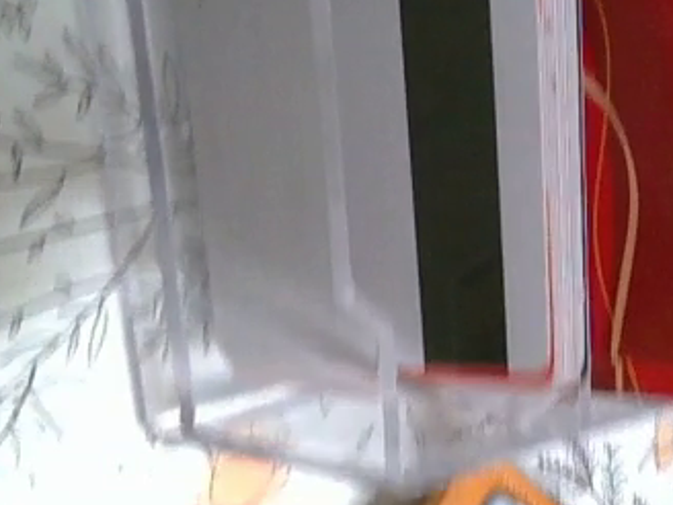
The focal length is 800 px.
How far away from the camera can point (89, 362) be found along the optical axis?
5.13 inches

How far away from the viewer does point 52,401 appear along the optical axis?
12.8 cm

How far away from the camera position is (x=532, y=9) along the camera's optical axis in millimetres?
102

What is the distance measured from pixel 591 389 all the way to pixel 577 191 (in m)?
0.03

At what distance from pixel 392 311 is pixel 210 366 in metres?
0.04

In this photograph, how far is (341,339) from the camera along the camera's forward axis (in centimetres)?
12.4

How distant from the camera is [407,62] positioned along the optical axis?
0.11 metres

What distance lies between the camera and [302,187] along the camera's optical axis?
12.3 centimetres

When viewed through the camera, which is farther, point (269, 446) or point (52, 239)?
point (269, 446)

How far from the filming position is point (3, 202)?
0.12 metres

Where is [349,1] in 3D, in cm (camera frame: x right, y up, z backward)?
(0.2, 3.5, -11.3)

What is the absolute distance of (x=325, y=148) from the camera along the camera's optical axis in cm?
11.9

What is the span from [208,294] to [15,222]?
3.3 centimetres

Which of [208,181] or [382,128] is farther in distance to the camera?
[208,181]

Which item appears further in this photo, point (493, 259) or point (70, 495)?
point (70, 495)

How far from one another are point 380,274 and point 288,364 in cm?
2.5

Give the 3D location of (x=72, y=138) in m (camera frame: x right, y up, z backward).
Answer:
(-0.040, 0.017, -0.126)
